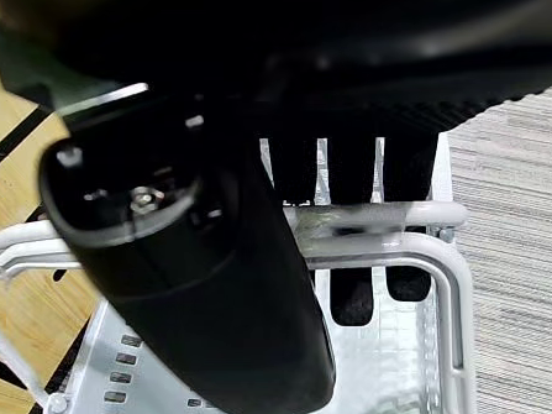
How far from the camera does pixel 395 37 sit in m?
0.049

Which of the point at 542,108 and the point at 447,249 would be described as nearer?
the point at 447,249

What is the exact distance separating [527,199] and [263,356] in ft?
3.096

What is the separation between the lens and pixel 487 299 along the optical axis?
25.60 inches

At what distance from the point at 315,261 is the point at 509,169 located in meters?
0.972

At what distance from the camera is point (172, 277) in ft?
0.198

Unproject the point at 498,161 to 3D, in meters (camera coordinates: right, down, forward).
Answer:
(0.562, -0.117, 0.910)

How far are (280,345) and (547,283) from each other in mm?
795

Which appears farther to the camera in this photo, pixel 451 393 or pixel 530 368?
pixel 530 368

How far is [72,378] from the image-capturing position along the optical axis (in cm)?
25.4

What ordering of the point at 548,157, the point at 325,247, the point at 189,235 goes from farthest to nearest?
the point at 548,157, the point at 325,247, the point at 189,235

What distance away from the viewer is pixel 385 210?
0.106 metres

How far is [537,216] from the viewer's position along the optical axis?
778mm

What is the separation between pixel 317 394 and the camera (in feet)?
0.319

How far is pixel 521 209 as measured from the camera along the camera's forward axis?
796mm

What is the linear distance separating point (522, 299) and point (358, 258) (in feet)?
2.343

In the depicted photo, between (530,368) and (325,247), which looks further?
(530,368)

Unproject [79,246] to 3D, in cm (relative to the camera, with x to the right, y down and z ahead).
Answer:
(-2.8, 0.6, 5.8)

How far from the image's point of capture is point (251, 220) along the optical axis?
0.065 metres

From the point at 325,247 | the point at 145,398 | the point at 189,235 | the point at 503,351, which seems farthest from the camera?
the point at 503,351

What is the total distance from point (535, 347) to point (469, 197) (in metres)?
0.370

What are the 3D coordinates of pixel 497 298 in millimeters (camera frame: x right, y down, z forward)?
(417, 171, 650)
